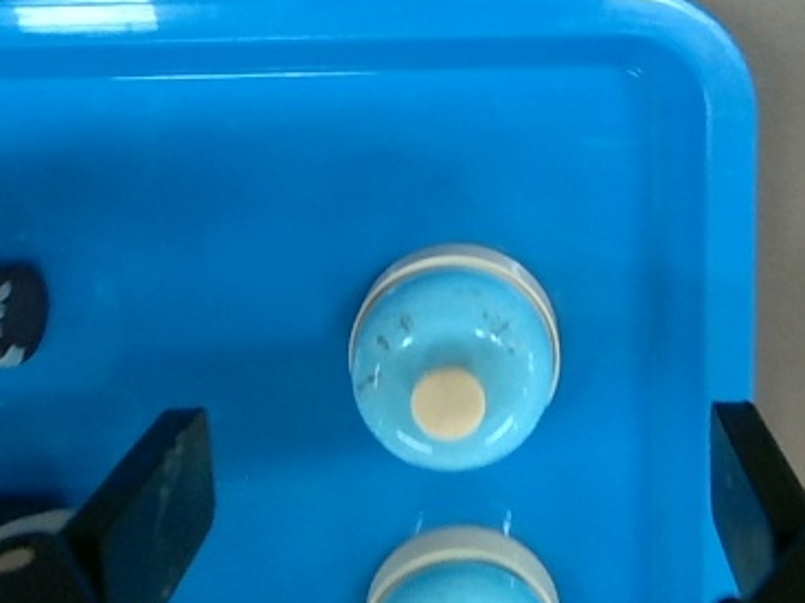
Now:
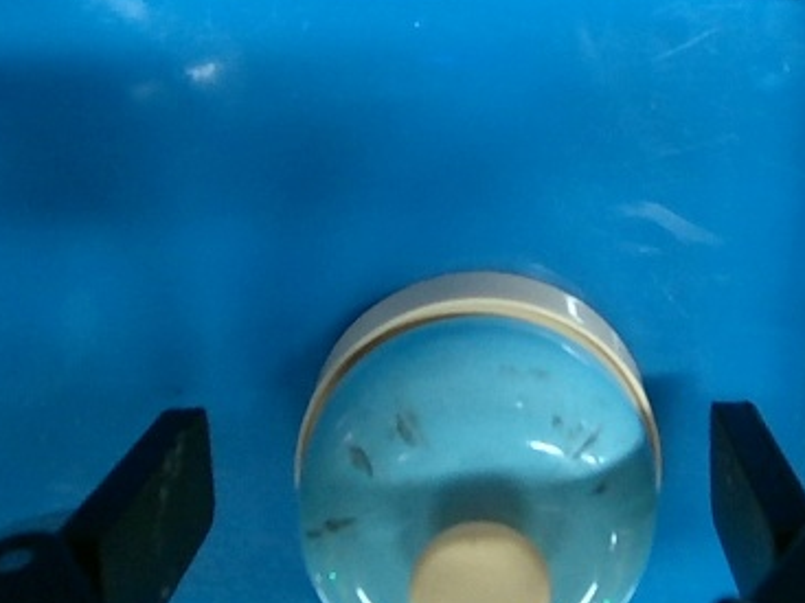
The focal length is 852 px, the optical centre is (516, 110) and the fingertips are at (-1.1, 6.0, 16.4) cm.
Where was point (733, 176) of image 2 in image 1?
[588, 176]
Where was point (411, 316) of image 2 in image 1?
[406, 270]
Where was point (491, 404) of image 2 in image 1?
[449, 308]
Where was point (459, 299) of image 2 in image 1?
[432, 258]
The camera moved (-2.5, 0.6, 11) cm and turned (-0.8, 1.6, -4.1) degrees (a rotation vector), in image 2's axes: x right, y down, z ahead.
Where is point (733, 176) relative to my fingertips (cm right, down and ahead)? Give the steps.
Same point in image 1: (588, 176)
Lens distortion: small
Without the rotation = (588, 176) rotated by (0.8, -1.6, 4.1) degrees = (560, 168)
Parallax in x = 560 - 733 = -173 px
Pixels from centre = 560 - 516 = 44 px
Depth = (focal length × move right - pixels from centre × move ahead) / parallax = (852 × (-2.5) - 44 × 11) / (-173) = (-2130 - 484) / (-173) = -2614 / (-173) = 15.1 cm
Right of the camera = (x - centre x) × depth / focal length = (733 - 516) × 15.1 / 852 = 3.8 cm
Down from the camera = (y - centre y) × depth / focal length = (176 - 110) × 15.1 / 852 = 1.2 cm
Offset = (right, down, depth) - fingertips = (3.8, 1.2, 15.1) - (-1.1, 6.0, 16.4) = (4.9, -4.8, -1.3) cm
Between the fingers? no
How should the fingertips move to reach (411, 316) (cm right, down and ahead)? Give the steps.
Same point in image 1: (406, 270)
Lens distortion: small
Without the rotation = (406, 270) rotated by (0.8, -1.6, 4.1) degrees = (371, 249)
Parallax in y = 249 - 316 = -67 px
Pixels from centre = 249 - 110 = 139 px
Depth = (focal length × move down - pixels from centre × move ahead) / parallax = (852 × 0.6 - 139 × 11) / (-67) = (511.2 - 1529) / (-67) = -1017.8 / (-67) = 15.2 cm
Right of the camera = (x - centre x) × depth / focal length = (411 - 516) × 15.2 / 852 = -1.9 cm
Down from the camera = (y - centre y) × depth / focal length = (316 - 110) × 15.2 / 852 = 3.7 cm
Offset = (right, down, depth) - fingertips = (-1.9, 3.7, 15.2) - (-1.1, 6.0, 16.4) = (-0.8, -2.3, -1.2) cm
Between the fingers? no
